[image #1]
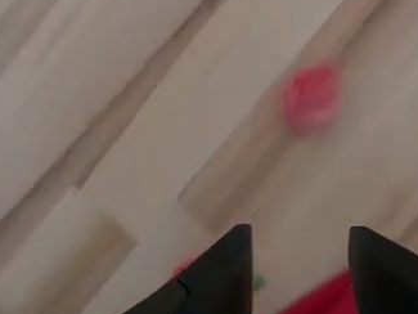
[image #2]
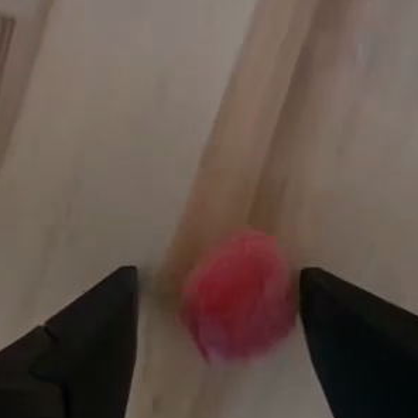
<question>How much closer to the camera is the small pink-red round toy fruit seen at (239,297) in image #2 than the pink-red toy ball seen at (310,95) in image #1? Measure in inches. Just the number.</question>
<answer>3.6</answer>
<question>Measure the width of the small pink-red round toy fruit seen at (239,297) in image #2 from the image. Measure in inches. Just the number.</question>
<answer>1.1</answer>
